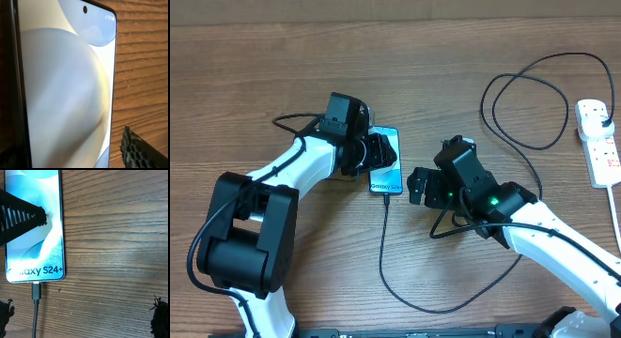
Question: What's the offset between my fingertips and the phone @ (64, 93), per axis of my own frame in cm? Roughly is fine.
Answer: 1 cm to the left, 3 cm up, 0 cm forward

